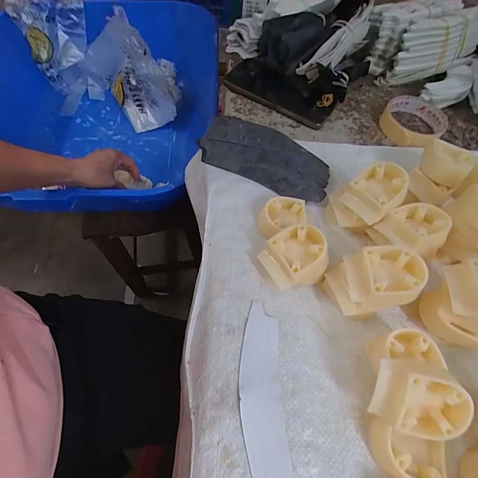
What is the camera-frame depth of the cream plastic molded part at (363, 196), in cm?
32.4
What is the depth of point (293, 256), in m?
0.27
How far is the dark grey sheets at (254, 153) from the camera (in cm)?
37.4
